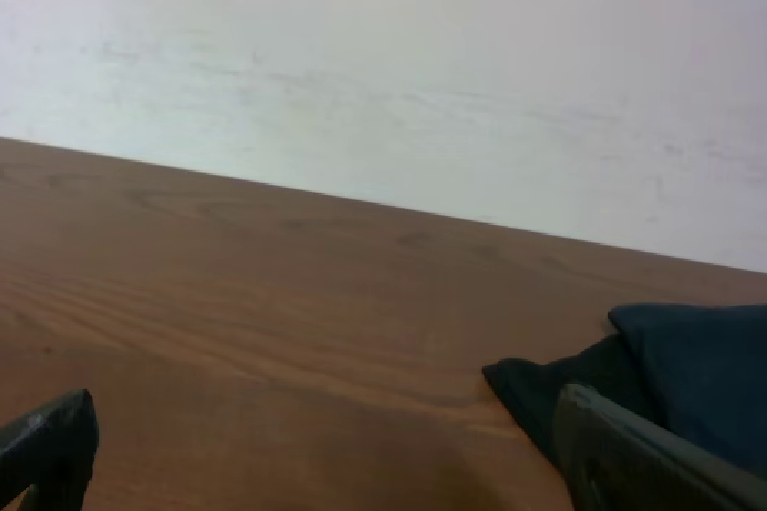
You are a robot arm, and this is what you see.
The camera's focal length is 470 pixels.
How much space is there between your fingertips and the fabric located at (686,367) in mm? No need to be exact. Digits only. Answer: 380
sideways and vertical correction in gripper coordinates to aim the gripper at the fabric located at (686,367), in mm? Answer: 276 to the right, 151 down
